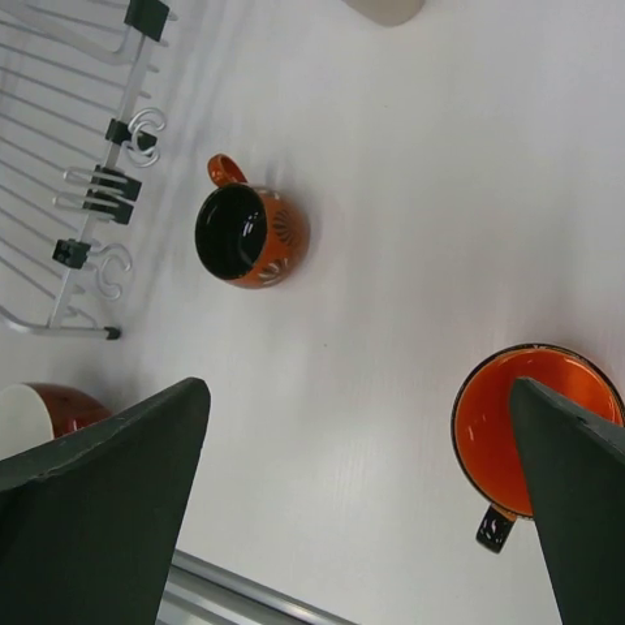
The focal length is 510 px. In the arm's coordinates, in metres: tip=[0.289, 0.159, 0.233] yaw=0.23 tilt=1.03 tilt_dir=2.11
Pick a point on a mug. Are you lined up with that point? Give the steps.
Mug: pixel (253, 235)
Spot straight below the gripper: (477, 375)
Error right in the image ≈ -0.203 m
Error up in the image ≈ 0.111 m
Image right, in the arm's axes = (cos(yaw), sin(yaw)) = (cos(0.23), sin(0.23)) = (0.974, 0.228)
Image up, in the arm's axes = (-sin(yaw), cos(yaw)) = (-0.228, 0.974)
Move = error right × image right + error up × image up = -0.203 × (0.974, 0.228) + 0.111 × (-0.228, 0.974) = (-0.223, 0.062) m
Goal = tip + move = (0.289, 0.159) + (-0.223, 0.062) = (0.066, 0.221) m
Length of the move = √((-0.223)² + 0.062²) = 0.231 m
Lined up (within 0.02 m)? 0.231 ≥ 0.02, so no
